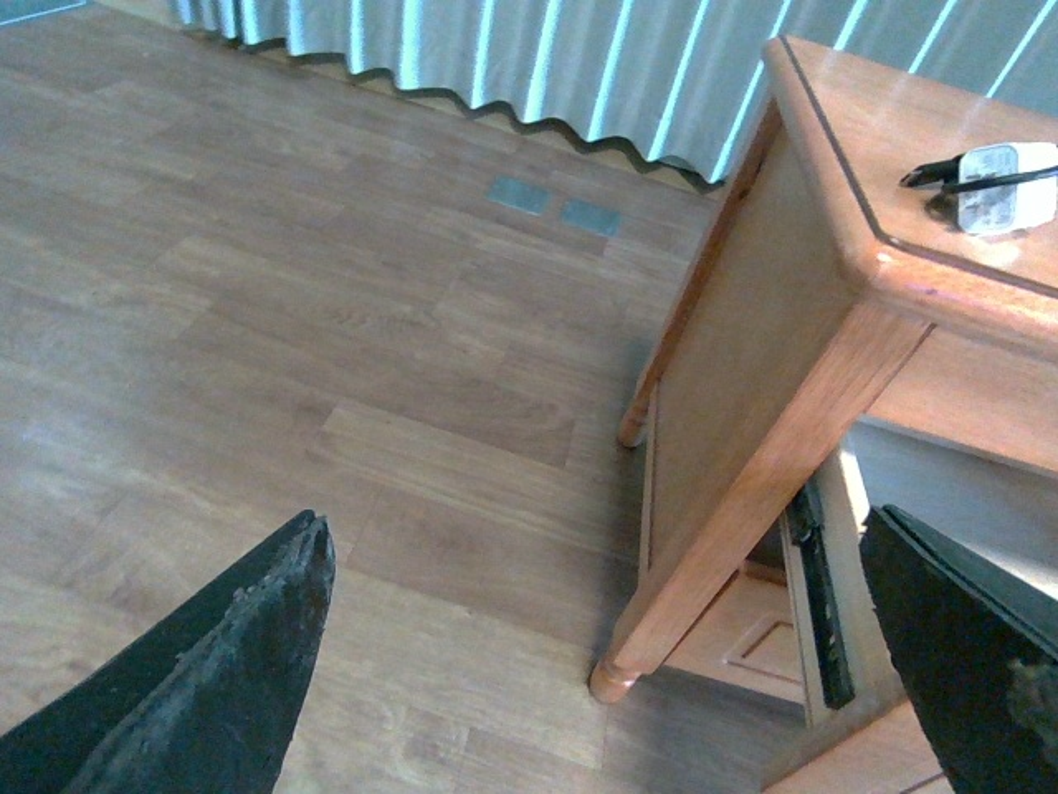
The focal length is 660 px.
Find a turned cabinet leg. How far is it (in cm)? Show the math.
Location: (612, 682)
Endpoints: (594, 670), (627, 692)
Size in the image = √((627 - 594)² + (692 - 670)²) = 40 px
Physical size ≈ 3.6 cm
Depth = focal length · physical size / size in the image = 660 · 3.6 / 40 = 59.4 cm
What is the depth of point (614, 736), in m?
0.62
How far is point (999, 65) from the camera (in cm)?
130.2
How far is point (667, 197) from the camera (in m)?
1.62
